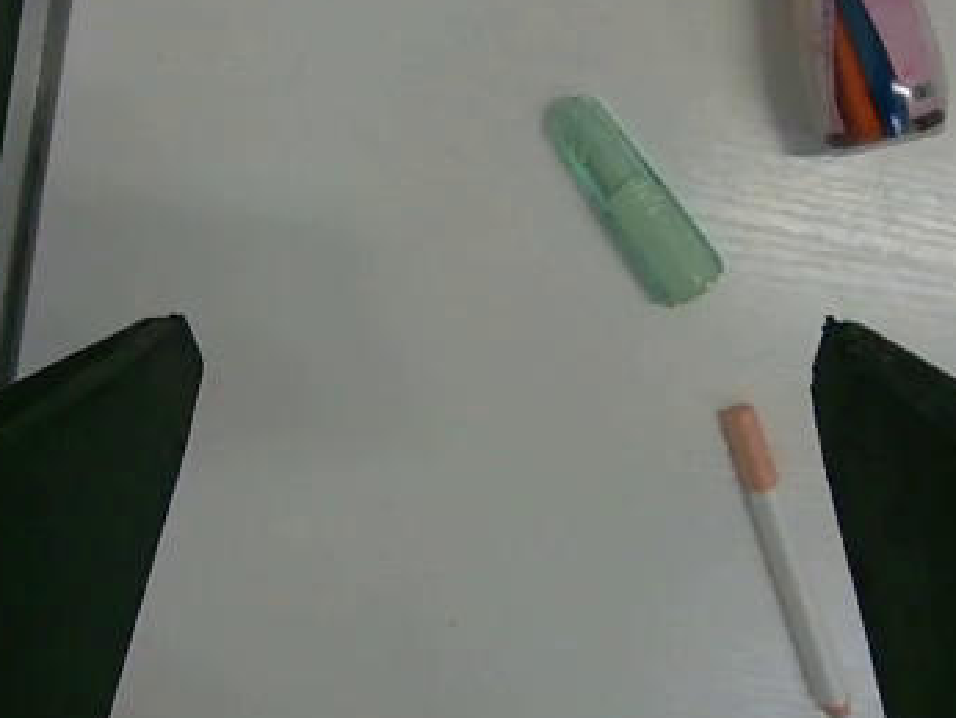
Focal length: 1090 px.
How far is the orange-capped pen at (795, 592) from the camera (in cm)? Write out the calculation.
Physical span ≈ 12.6 cm
Endpoints: (734, 406), (836, 715)
Apparent span = √((836 − 734)² + (715 − 406)²) = 325 px
Distance from the camera = focal length × physical span / apparent span = 1090 × 12.6 / 325 = 42.3 cm
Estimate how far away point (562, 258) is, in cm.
40.2
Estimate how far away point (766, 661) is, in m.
0.408
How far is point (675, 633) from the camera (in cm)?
40.6
